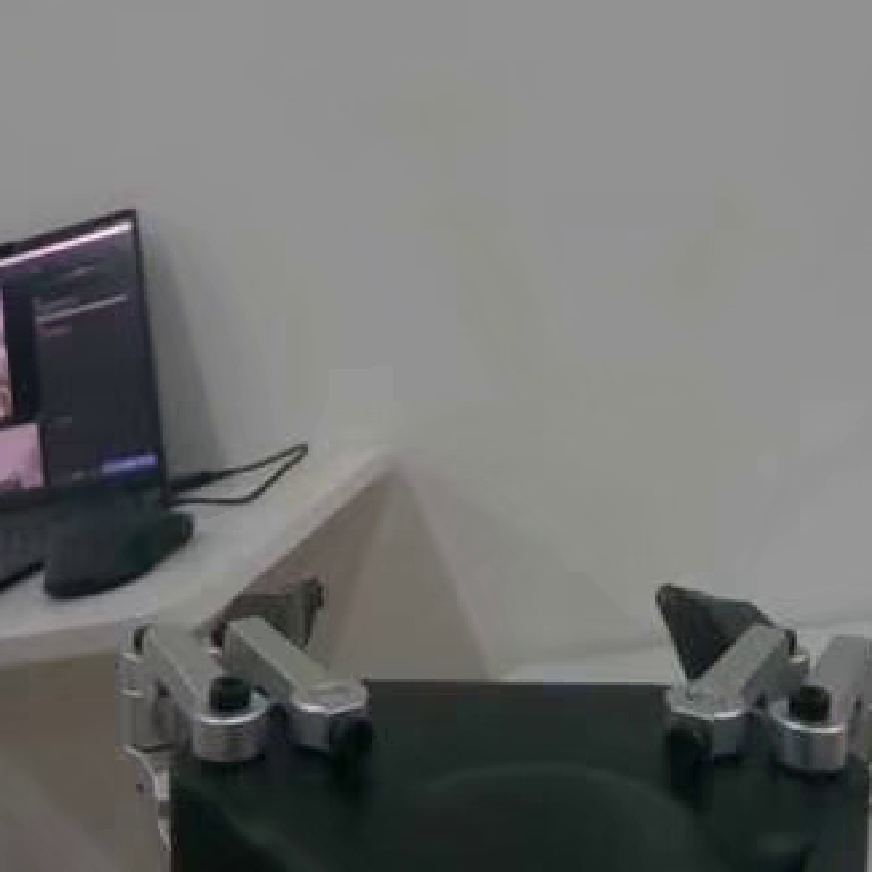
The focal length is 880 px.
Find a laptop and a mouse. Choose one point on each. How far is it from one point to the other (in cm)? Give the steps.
Laptop: at (4, 464), depth ≈ 77.3 cm
Mouse: at (92, 565), depth ≈ 48.8 cm
Gap across the image ≈ 20.1 cm
Depth gap = 77.3 - 48.8 = 28.5 cm
Straight-line distance = √(gap across the image² + depth gap²) = √(20.1² + 28.5²) = 34.9 cm
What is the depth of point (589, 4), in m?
0.672
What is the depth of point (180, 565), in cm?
51.7
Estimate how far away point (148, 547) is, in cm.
51.4
